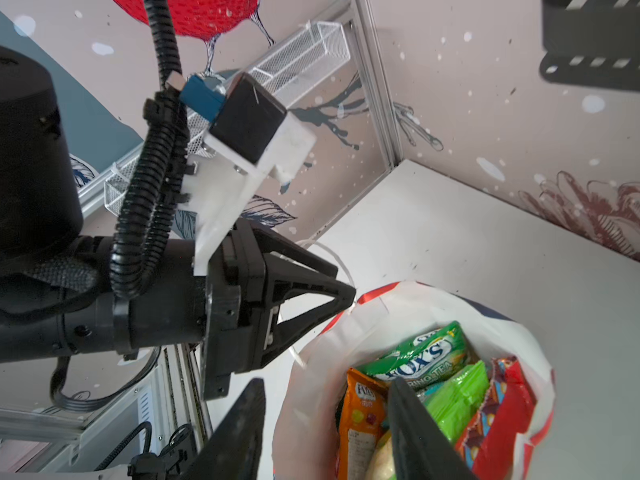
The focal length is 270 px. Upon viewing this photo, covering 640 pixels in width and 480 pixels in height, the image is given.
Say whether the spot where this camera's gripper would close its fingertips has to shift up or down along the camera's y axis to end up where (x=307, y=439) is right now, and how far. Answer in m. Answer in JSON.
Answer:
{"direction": "down", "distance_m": 0.129}

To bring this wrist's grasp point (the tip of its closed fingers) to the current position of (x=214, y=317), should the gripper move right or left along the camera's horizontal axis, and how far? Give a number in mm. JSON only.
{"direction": "left", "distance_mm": 49}

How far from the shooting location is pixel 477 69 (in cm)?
42.9

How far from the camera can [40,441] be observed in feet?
2.016

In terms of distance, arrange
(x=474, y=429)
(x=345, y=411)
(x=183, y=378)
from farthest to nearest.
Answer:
(x=183, y=378)
(x=345, y=411)
(x=474, y=429)

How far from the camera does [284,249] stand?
0.194m

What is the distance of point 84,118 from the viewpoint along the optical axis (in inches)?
16.43

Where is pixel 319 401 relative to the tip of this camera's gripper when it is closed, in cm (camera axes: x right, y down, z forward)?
(-0.2, 10.5, 18.1)

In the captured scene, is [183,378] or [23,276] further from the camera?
[183,378]

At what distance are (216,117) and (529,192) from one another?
22.55 inches

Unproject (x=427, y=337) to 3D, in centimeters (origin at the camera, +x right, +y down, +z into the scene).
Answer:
(11.9, 10.0, 29.4)

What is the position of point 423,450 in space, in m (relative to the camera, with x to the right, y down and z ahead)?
(0.024, 0.047, 0.064)

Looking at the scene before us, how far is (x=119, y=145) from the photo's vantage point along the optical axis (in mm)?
456

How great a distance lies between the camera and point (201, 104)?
12.2cm

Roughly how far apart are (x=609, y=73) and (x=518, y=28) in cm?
22.4

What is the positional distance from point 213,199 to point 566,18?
256 mm

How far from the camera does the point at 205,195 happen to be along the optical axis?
0.450 feet

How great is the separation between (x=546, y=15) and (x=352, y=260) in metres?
0.473

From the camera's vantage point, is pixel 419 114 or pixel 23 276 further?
pixel 419 114

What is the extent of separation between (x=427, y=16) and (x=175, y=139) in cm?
50.2

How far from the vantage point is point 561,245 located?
0.445 meters

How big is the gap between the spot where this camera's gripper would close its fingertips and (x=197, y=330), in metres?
0.083

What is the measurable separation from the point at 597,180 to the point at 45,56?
0.795 meters

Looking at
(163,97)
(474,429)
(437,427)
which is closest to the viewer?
(437,427)

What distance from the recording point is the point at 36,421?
59.8 centimetres

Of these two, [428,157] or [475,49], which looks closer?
[475,49]

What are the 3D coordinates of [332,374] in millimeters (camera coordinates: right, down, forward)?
(14, 134, 289)
